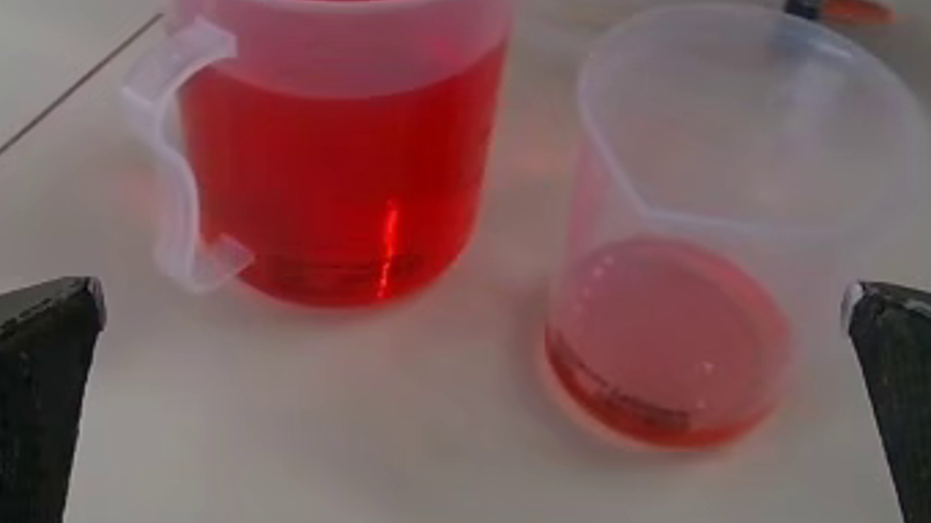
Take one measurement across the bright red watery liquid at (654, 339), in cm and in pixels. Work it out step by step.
Actual span ≈ 5.5 cm
Endpoints: (554, 311), (780, 375)
Apparent span = √((780 - 554)² + (375 - 311)²) = 235 px
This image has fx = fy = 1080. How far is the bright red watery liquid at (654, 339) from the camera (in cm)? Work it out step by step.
Depth = focal length · actual span / apparent span = 1080 · 5.5 / 235 = 25.3 cm
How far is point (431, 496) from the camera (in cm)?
25.9
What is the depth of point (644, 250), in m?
0.223
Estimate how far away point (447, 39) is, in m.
0.230
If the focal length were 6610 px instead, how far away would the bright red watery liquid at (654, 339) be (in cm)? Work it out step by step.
Depth = focal length · actual span / apparent span = 6610 · 5.5 / 235 = 154.7 cm
